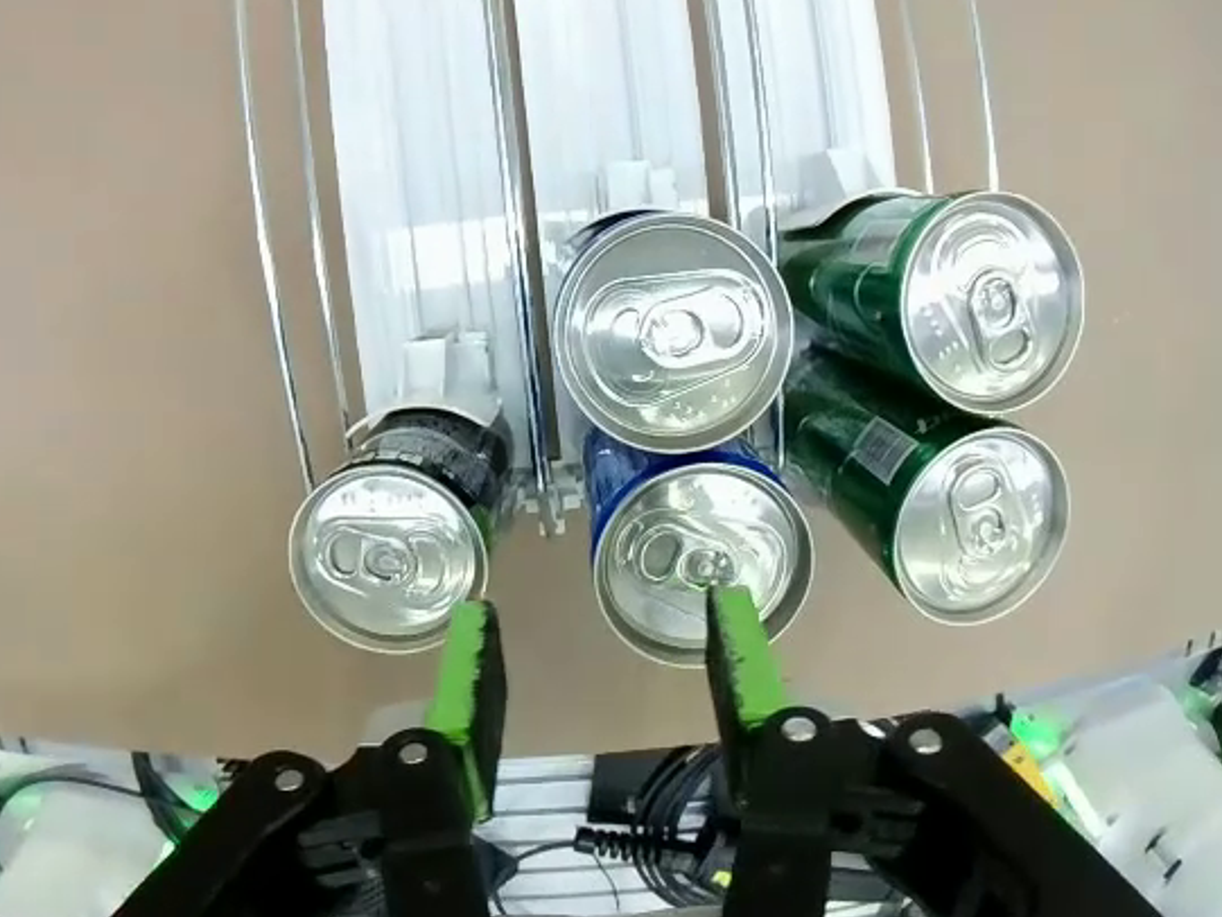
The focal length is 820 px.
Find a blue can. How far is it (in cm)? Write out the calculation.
Pixel: (685, 522)
Endpoints: (592, 547), (812, 547)
Size in pixels = 812 - 592 = 220 px
Actual size ~ 5.1 cm
Depth = focal length * actual size / size in pixels = 820 * 5.1 / 220 = 19.0 cm
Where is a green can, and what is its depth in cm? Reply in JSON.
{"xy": [952, 292], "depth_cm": 16.4}
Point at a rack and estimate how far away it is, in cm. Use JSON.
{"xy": [565, 48], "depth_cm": 28.1}
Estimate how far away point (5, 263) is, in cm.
31.0
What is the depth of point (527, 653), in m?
0.34
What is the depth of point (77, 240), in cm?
30.7
